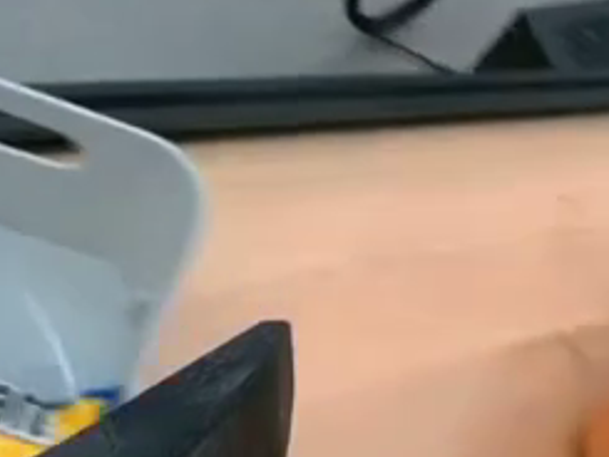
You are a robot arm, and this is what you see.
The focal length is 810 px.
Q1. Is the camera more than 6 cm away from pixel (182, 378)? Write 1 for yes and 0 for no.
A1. 1

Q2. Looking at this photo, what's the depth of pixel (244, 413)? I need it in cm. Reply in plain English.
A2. Measured from the camera, pixel (244, 413) is 8.5 cm away.

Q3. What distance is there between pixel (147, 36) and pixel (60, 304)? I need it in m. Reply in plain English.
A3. The real-world distance between pixel (147, 36) and pixel (60, 304) is approximately 1.163 m.

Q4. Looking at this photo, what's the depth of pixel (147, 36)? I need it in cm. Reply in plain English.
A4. Pixel (147, 36) lies at roughly 138.4 cm from the camera.

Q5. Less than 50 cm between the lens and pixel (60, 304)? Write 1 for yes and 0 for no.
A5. 1

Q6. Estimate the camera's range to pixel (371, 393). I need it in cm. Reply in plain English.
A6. Looking through the camera, pixel (371, 393) is about 32.0 cm away.

